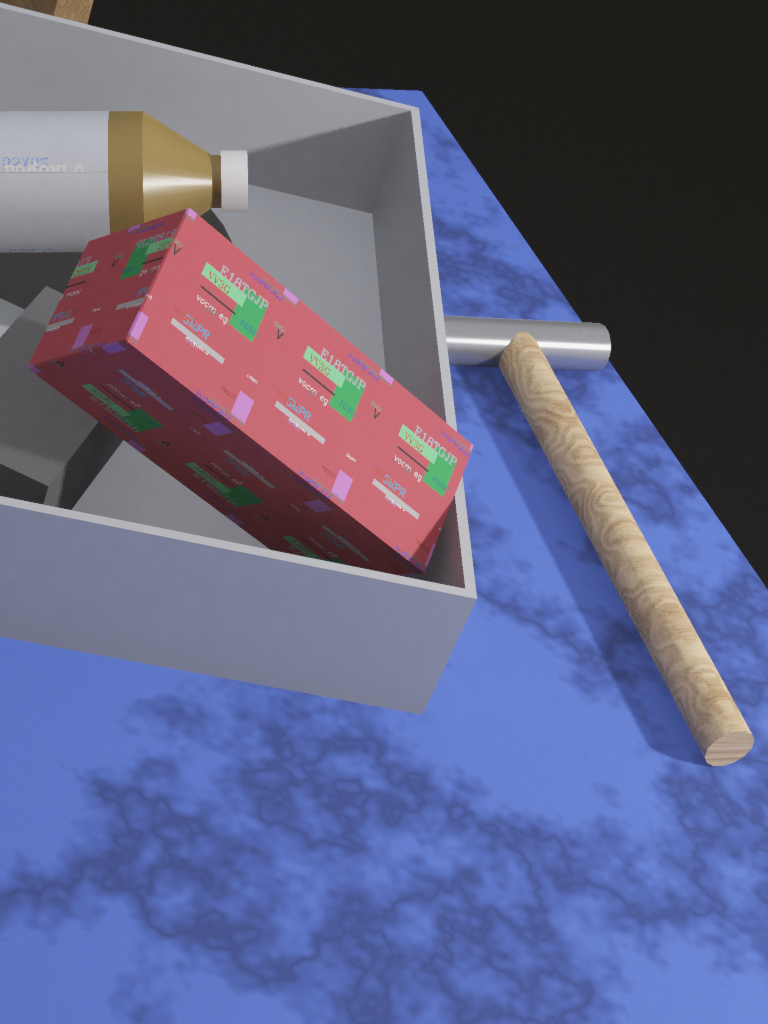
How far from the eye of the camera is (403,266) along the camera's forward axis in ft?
4.038

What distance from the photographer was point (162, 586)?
98.0cm

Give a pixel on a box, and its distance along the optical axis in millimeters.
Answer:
(251, 398), 969 millimeters

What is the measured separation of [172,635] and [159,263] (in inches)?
6.49

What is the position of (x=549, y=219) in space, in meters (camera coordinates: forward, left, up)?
(3.056, -0.220, 0.389)

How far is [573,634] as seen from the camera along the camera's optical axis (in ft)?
3.660

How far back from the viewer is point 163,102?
1.277 meters

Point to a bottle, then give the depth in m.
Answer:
[103, 177], 1.097 m

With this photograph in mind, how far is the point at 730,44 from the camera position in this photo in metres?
3.622

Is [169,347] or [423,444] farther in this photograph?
[423,444]

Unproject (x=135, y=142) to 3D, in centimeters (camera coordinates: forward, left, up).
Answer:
(110.2, 11.9, 17.7)

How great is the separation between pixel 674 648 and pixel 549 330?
0.235m

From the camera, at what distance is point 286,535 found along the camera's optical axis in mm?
1041

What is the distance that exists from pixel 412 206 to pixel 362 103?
3.26 inches

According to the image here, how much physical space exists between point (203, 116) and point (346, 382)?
0.334 m

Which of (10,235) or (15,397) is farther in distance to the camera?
(10,235)

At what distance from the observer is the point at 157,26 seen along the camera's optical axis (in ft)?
10.201

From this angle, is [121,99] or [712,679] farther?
[121,99]

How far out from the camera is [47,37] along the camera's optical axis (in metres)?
1.247
